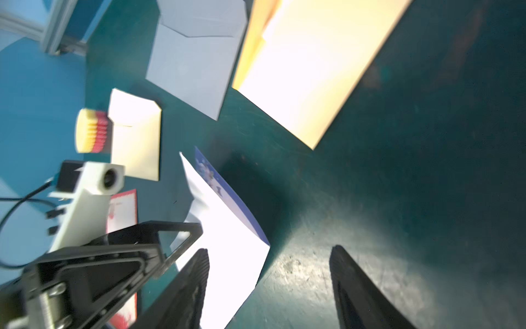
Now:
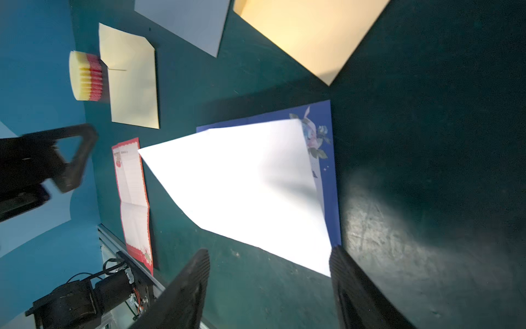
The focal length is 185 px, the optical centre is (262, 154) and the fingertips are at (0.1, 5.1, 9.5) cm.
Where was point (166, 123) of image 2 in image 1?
[166, 175]
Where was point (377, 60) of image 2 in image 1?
[350, 130]
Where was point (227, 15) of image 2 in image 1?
[227, 89]
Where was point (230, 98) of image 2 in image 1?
[227, 155]
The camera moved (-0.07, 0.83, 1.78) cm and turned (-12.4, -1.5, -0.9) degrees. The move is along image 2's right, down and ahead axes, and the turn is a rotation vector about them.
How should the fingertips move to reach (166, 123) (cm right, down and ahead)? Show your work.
Same point in image 1: (166, 175)
Lens distortion: small, but non-square pixels can throw off triangulation
Depth ≈ 26.9 cm
Right of the camera ≈ -14.0 cm
Down from the camera ≈ -4.3 cm
From the fingertips = (right, down, depth) − fingertips = (-14.0, -4.3, 26.9) − (0.1, 5.1, 9.5) = (-14.1, -9.4, 17.4) cm
Between the fingers? no
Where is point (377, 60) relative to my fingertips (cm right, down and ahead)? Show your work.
Same point in image 1: (350, 130)
Lens distortion: small, but non-square pixels can throw off triangulation
Depth ≈ 11.3 cm
Right of the camera ≈ 7.0 cm
Down from the camera ≈ -5.4 cm
From the fingertips = (right, down, depth) − fingertips = (7.0, -5.4, 11.3) − (0.1, 5.1, 9.5) = (6.9, -10.5, 1.8) cm
Between the fingers? no
